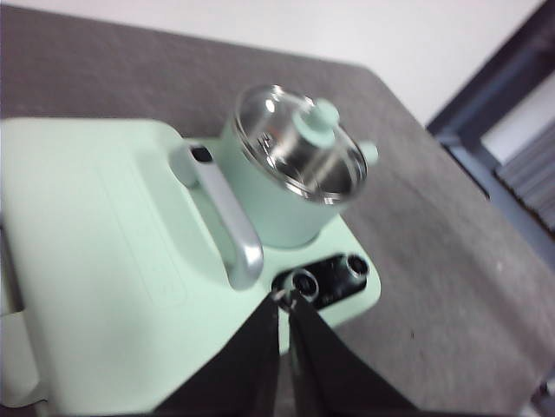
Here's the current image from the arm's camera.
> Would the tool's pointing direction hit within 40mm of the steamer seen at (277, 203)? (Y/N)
N
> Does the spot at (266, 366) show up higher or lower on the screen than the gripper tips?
lower
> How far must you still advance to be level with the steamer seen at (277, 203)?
236mm
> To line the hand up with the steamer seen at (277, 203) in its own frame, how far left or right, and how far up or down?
left: 7mm, then down: 51mm
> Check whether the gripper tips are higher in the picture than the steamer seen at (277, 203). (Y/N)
N
